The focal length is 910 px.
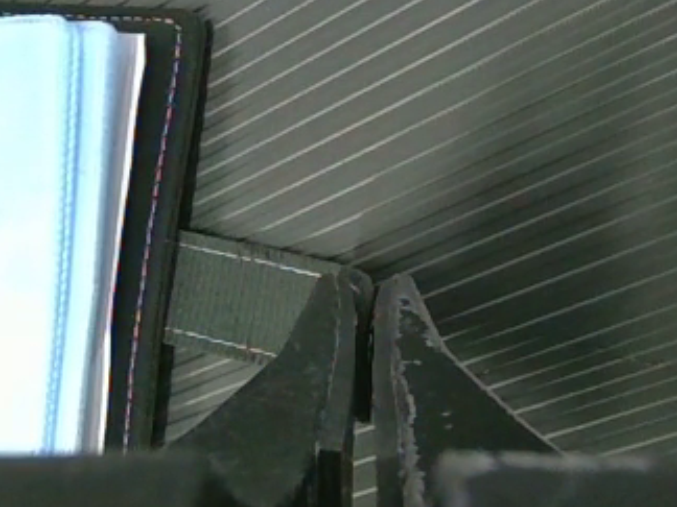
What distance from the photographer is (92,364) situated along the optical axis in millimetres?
175

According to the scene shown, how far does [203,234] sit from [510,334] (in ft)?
0.201

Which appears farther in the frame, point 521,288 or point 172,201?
point 172,201

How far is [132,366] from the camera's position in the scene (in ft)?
0.575

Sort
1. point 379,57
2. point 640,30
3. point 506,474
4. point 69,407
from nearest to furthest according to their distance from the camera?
point 506,474
point 640,30
point 379,57
point 69,407

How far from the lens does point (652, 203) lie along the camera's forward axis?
13.5cm

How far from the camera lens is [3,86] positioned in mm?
180

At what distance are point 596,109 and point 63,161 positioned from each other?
0.320 feet

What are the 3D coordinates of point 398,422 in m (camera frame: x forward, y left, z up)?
(0.087, -0.006, -0.016)

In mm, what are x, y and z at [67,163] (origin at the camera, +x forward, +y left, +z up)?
(169, 50, 17)

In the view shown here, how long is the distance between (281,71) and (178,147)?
0.079 feet

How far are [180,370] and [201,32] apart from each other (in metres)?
0.065

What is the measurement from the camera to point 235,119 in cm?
16.9

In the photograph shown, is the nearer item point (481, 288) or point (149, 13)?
point (481, 288)

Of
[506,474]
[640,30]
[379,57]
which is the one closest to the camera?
[506,474]

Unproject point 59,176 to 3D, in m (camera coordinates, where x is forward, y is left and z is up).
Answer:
(0.174, 0.053, 0.015)

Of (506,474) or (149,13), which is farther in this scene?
(149,13)

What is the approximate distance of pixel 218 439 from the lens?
84 mm

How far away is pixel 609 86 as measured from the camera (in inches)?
5.40

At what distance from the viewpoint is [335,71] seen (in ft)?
0.522

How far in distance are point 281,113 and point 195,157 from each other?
2.0 cm

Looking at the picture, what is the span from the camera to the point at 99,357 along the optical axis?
0.175 meters

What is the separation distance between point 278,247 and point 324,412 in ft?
0.257
